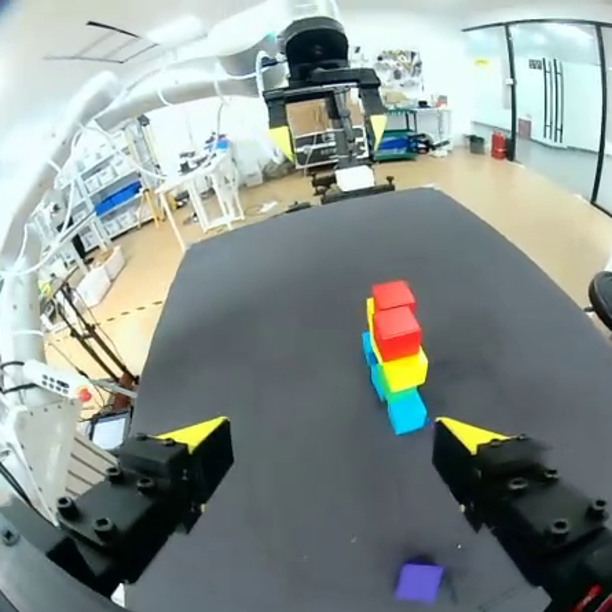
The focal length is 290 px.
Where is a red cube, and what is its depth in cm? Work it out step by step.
Location: (396, 329)
Edge pixels: (392, 308), (401, 357)
Apparent span = sqrt((401 - 392)^2 + (357 - 308)^2) = 50 px
Physical span ≈ 3.8 cm
Distance from the camera = focal length * physical span / apparent span = 290 * 3.8 / 50 = 22.0 cm
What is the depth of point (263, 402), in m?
0.317
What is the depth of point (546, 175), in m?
2.918
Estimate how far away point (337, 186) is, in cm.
265.4
